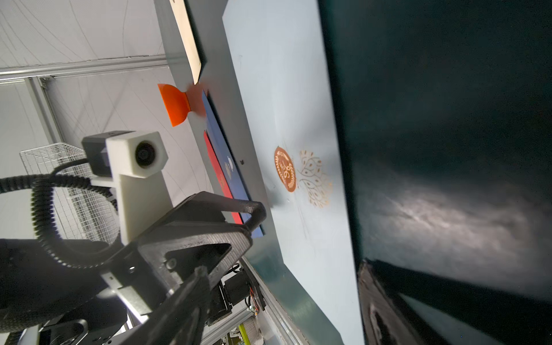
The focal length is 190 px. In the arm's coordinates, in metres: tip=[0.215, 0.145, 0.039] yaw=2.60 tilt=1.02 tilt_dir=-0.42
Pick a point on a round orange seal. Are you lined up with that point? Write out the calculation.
Round orange seal: pixel (285, 168)
Where the gripper would land if lowered vertically: (335, 245)
Error right in the image ≈ -0.051 m
Error up in the image ≈ 0.021 m
Image right, in the arm's axes = (cos(yaw), sin(yaw)) = (cos(2.60), sin(2.60)) = (-0.857, 0.516)
Image up, in the arm's axes = (-sin(yaw), cos(yaw)) = (-0.516, -0.857)
Move = error right * image right + error up * image up = -0.051 * (-0.857, 0.516) + 0.021 * (-0.516, -0.857) = (0.033, -0.044) m
Target = tip + move = (0.215, 0.145) + (0.033, -0.044) = (0.248, 0.101) m
Distance to move = sqrt(0.033^2 + (-0.044)^2) = 0.055 m
Lined up (within 0.02 m)? 0.055 >= 0.02, so no
